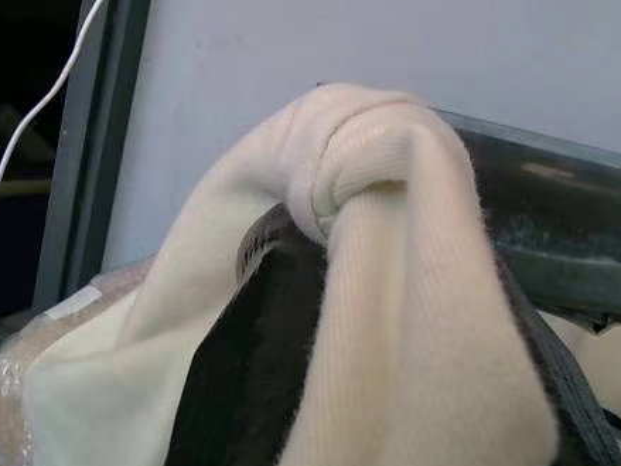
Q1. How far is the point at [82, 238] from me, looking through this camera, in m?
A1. 0.928 metres

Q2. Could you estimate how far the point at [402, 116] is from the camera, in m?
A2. 0.071 metres

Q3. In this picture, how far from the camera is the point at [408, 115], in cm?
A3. 7.1 centimetres

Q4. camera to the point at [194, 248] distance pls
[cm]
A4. 10.8 centimetres

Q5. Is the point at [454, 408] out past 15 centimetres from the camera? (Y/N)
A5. N

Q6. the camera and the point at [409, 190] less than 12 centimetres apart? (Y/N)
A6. Y

